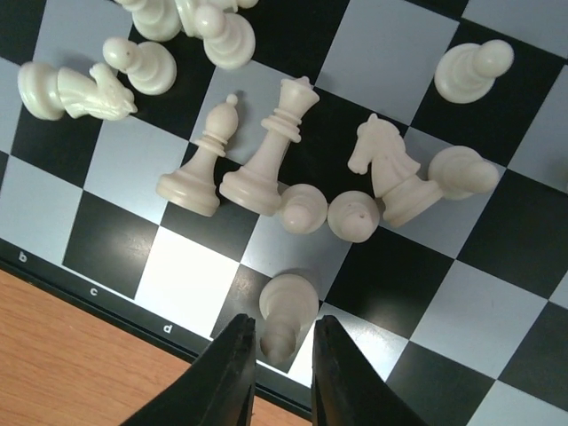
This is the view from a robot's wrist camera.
Aligning the fingers with the queen at [271, 146], as seen in the wrist camera, takes a vertical move of 4.3 cm up.
Seen from the wrist camera, the knight at [390, 169] is offset from the fingertips by 2.8 cm right.
Aiming the end effector at the bishop at [200, 169] requires, in the camera image, a move up.
The white pawn at [288, 306] lies roughly 1.0 cm from the fingertips.
